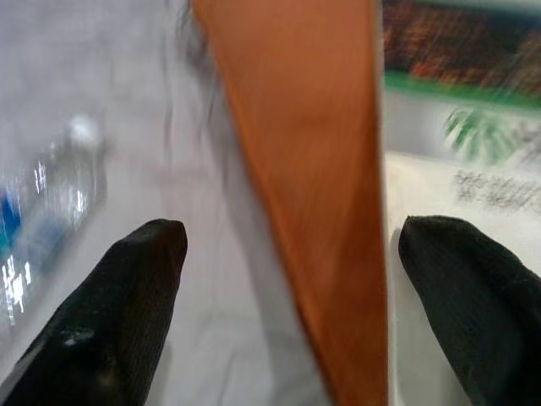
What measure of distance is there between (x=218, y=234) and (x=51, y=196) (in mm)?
138

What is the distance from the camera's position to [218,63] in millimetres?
224

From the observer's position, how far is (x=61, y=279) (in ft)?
0.773

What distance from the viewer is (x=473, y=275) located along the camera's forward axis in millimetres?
68

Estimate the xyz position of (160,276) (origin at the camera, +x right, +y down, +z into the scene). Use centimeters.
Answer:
(-2.6, 1.7, 8.0)

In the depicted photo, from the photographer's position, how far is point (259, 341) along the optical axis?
20.4 cm

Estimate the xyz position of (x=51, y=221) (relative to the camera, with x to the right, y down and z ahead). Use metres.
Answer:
(-0.164, 0.014, 0.251)

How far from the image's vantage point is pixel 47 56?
36.2cm

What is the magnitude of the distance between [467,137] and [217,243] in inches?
6.44

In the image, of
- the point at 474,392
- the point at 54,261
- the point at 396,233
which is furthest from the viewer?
the point at 54,261

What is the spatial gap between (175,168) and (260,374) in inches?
6.41

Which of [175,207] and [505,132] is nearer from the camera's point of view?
[505,132]

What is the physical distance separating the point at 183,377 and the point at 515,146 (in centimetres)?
20.4

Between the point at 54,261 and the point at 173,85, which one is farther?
the point at 173,85

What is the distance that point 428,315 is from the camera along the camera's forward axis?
0.294 ft

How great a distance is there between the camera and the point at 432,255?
0.085 meters

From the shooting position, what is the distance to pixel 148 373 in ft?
0.238

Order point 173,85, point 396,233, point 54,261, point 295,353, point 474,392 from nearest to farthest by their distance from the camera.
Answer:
point 474,392 → point 396,233 → point 295,353 → point 54,261 → point 173,85

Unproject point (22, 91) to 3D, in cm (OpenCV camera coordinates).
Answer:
(-24.8, -11.0, 33.8)

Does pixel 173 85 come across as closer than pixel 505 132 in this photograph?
No

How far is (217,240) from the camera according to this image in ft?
0.785

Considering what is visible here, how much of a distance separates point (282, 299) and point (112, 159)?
0.182m

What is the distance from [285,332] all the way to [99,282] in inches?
6.14
